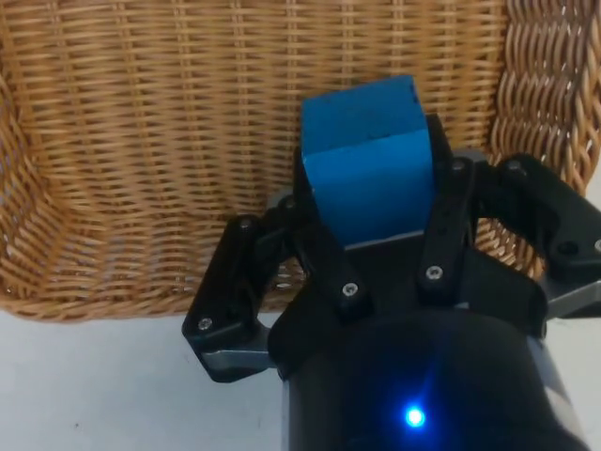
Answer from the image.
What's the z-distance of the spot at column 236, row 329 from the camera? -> About 6.0 inches.
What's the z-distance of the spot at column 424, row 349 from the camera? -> About 4.4 inches.
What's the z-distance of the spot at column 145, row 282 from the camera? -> About 11.9 inches.
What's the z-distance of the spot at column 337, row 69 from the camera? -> About 11.0 inches.
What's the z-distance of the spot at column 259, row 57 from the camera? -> About 10.8 inches.
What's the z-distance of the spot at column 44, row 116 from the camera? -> About 11.2 inches.
